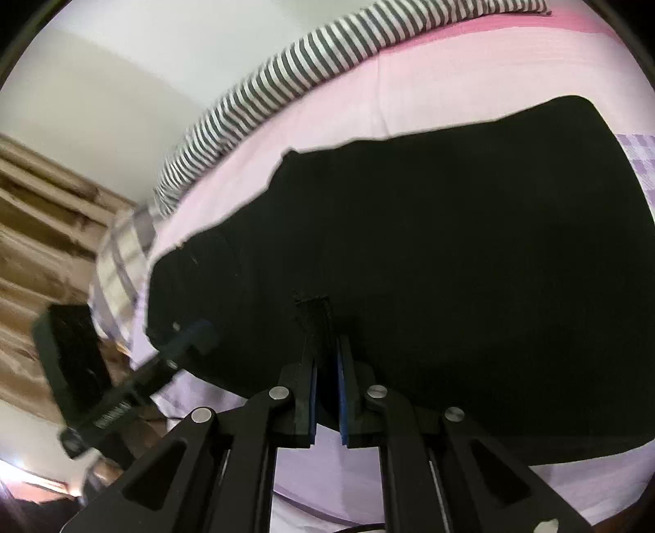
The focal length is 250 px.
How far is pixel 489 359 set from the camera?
94 mm

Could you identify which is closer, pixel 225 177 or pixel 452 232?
pixel 452 232

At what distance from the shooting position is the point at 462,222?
0.396 feet

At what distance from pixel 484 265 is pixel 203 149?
52.3 centimetres

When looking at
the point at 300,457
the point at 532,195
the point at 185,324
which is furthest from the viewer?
the point at 185,324

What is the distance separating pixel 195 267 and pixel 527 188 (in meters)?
0.327

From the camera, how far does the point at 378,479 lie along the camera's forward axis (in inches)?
4.28

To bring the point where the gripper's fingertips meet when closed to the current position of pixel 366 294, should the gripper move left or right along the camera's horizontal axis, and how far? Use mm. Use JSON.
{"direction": "right", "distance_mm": 23}

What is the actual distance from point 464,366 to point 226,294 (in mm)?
218

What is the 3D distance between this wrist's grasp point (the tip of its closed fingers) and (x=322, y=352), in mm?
30

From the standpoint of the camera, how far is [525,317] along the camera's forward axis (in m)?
0.088

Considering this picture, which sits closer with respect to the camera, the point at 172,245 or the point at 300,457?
the point at 300,457

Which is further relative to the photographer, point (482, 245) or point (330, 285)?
point (330, 285)

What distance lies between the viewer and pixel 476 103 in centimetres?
14.7

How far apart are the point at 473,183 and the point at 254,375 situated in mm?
209

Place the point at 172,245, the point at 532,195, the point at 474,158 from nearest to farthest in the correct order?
the point at 532,195 < the point at 474,158 < the point at 172,245

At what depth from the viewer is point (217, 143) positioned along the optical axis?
413mm

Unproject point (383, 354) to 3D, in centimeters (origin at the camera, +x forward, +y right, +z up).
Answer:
(12.9, 3.2, -4.2)

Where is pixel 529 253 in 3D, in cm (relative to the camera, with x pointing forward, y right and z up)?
(9.3, 10.0, 1.1)

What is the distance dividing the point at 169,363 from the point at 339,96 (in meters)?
0.352

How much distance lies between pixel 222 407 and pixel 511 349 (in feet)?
0.792

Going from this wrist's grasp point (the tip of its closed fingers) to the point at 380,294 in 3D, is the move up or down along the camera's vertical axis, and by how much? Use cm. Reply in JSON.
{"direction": "up", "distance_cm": 2.7}

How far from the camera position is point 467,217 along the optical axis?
12.0 centimetres

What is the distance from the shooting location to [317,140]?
0.262m

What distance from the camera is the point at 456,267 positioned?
11.7 centimetres

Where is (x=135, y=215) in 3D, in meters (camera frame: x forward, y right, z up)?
(0.689, -0.672, 0.221)

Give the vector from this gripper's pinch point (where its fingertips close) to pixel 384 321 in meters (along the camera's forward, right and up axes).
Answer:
(0.006, 0.031, 0.012)
